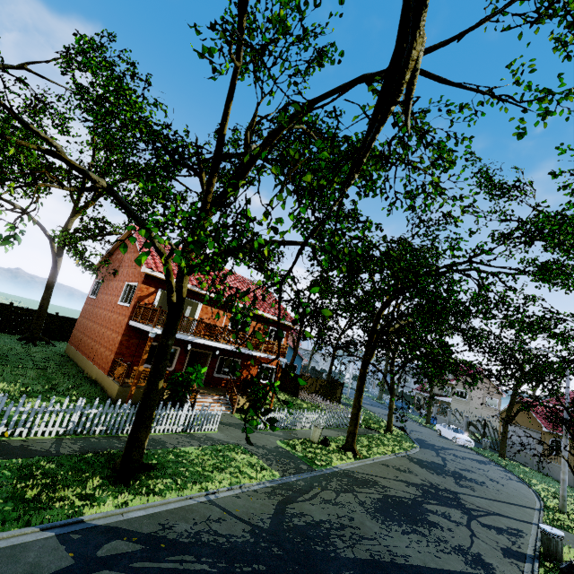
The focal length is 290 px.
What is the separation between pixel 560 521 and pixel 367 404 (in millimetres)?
30761

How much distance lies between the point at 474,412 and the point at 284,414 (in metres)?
43.1

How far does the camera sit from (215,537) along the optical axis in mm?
6727

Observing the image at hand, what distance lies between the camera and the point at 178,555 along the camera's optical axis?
593cm

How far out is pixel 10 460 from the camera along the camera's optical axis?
7387 millimetres

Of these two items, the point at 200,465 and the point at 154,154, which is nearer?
the point at 200,465

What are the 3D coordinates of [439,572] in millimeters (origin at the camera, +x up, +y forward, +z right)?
(-7578, 7613, 4033)

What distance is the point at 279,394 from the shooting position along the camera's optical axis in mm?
28438

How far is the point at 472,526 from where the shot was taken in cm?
1090

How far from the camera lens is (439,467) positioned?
59.6ft

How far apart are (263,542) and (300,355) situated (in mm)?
35295

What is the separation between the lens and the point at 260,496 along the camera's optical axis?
9102 millimetres

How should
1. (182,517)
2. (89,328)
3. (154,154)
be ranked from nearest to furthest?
(182,517) → (154,154) → (89,328)

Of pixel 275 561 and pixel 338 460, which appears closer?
pixel 275 561

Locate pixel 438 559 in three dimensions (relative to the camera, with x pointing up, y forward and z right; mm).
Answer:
(-7788, 8211, 4324)

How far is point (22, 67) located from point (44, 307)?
1897cm

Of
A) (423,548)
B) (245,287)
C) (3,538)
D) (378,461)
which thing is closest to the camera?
(3,538)

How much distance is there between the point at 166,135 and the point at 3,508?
36.1 ft

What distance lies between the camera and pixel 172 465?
9.43 meters

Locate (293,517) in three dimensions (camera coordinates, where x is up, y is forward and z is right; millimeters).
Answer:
(-6744, 8414, 197)

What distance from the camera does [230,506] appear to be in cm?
814

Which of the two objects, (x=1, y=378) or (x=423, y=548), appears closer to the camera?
(x=423, y=548)

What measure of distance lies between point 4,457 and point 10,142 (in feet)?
25.5
